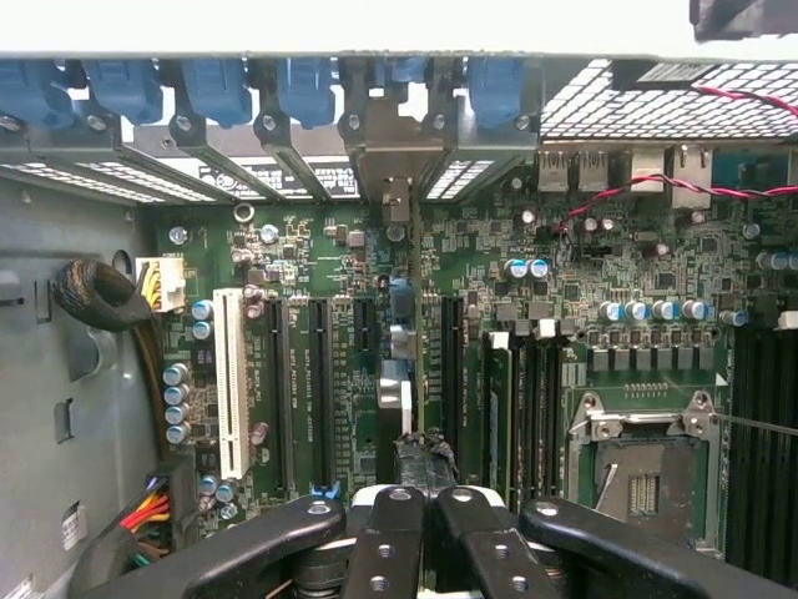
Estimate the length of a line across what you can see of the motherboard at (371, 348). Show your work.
Actual span ≈ 27.4 cm
Edges: (165, 341), (733, 363)
Apparent span = √((733 − 165)² + (363 − 341)²) = 568 px
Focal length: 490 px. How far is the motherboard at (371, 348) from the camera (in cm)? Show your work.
Distance from the camera = focal length × actual span / apparent span = 490 × 27.4 / 568 = 23.6 cm
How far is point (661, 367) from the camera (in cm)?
23.0
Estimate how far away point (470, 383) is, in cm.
23.4
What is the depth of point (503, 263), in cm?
23.1
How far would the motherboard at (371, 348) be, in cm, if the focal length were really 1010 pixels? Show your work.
Distance from the camera = focal length × actual span / apparent span = 1010 × 27.4 / 568 = 48.7 cm
